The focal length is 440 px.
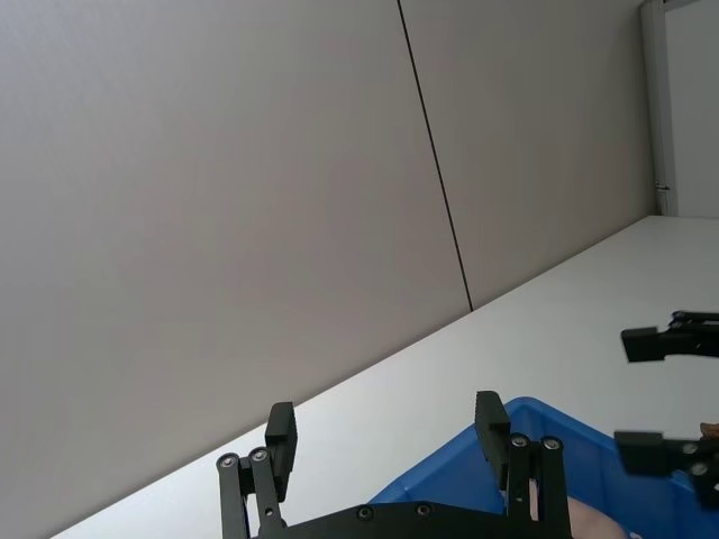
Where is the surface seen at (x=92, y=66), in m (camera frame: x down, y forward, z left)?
(-0.181, 0.405, 0.248)

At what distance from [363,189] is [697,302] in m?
0.42

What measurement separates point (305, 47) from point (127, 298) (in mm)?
328

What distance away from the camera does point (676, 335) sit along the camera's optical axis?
0.23 m

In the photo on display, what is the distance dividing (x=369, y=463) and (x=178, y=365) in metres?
0.23

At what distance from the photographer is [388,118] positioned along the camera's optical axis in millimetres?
547

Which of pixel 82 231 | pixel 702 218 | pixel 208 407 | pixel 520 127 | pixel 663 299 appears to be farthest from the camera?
pixel 702 218

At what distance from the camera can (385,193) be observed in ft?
1.84

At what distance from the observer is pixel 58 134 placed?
40.0 centimetres

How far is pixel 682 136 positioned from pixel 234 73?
661 mm

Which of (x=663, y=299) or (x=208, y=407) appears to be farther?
(x=663, y=299)

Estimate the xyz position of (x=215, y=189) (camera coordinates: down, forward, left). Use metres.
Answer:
(-0.078, 0.468, 0.155)

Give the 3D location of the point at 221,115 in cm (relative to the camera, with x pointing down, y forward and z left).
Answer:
(-15.4, 46.1, 14.6)

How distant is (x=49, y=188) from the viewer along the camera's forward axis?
0.40 meters

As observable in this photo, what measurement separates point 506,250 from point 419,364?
0.23m

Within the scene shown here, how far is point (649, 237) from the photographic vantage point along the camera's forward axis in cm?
70.0

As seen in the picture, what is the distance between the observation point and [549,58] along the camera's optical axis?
62.7 cm

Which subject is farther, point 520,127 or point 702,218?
point 702,218

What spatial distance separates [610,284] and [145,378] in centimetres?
59.9

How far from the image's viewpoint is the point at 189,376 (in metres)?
0.48

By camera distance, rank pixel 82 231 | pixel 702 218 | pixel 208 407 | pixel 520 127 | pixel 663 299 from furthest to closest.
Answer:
pixel 702 218
pixel 520 127
pixel 663 299
pixel 208 407
pixel 82 231

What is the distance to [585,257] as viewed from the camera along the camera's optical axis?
70.5 centimetres

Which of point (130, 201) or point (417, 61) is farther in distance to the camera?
point (417, 61)
